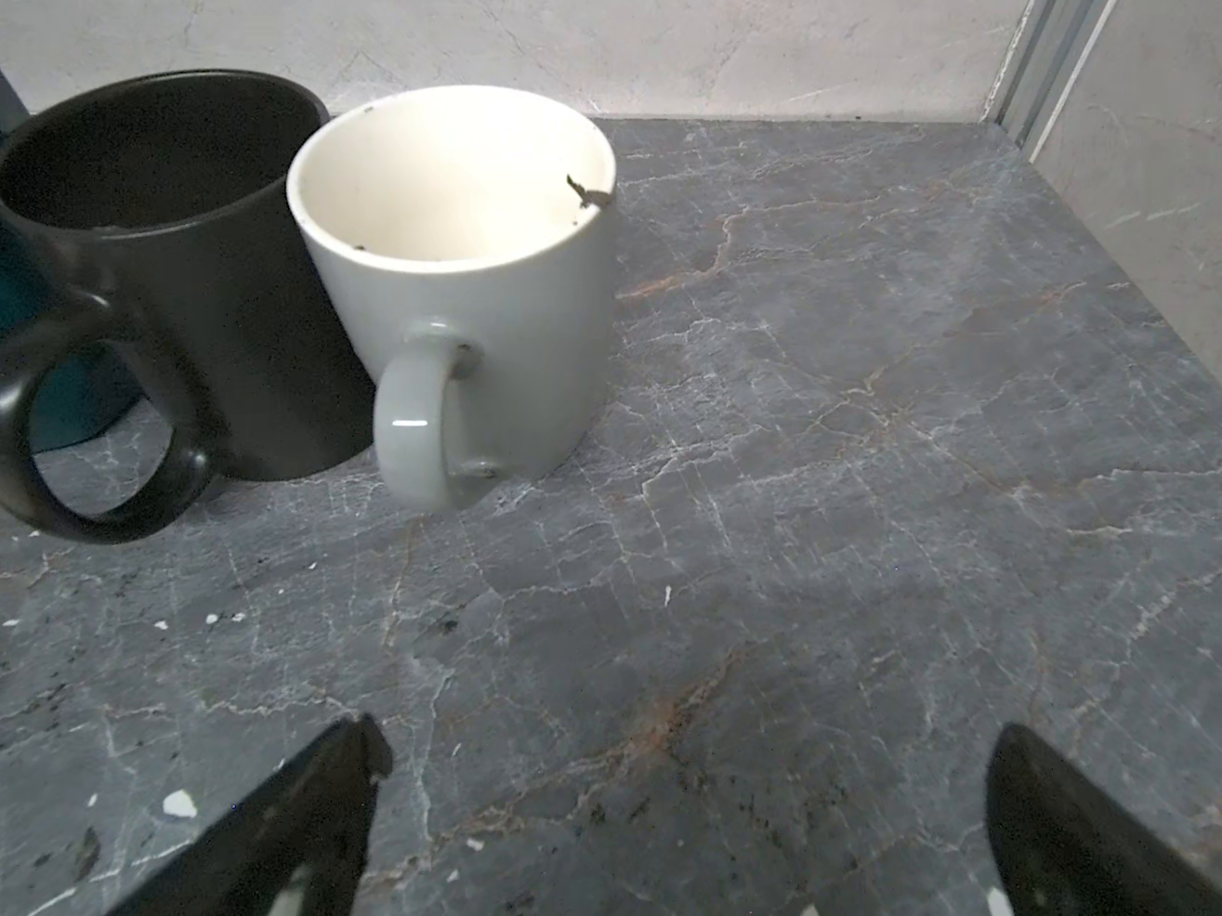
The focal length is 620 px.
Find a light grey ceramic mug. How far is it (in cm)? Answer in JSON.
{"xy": [466, 270], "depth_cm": 14.0}
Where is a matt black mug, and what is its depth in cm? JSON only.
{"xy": [185, 250], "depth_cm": 15.3}
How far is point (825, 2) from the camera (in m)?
0.400
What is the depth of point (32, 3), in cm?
34.6
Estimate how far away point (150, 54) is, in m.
0.371
